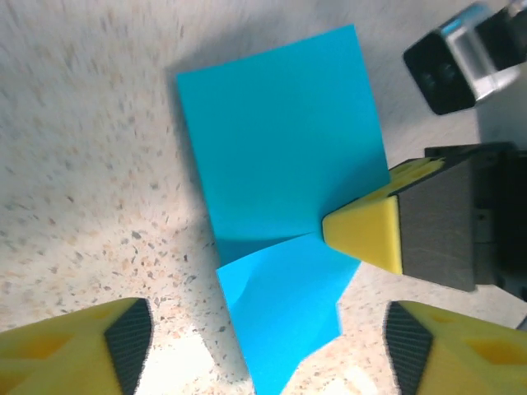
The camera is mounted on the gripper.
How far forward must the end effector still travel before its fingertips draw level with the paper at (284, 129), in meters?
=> Still 0.092 m.
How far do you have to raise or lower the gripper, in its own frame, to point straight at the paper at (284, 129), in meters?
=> You'd move 0.030 m up.
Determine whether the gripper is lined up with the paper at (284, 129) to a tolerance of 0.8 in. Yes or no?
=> No
